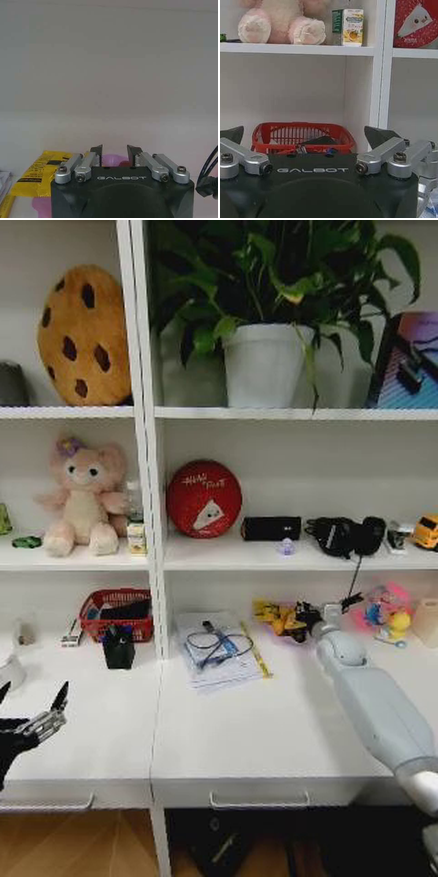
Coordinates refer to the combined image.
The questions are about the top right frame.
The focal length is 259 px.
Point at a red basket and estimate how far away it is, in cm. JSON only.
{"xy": [303, 136], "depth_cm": 76.5}
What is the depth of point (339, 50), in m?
0.517
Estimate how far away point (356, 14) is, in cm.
54.9
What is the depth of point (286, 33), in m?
0.615
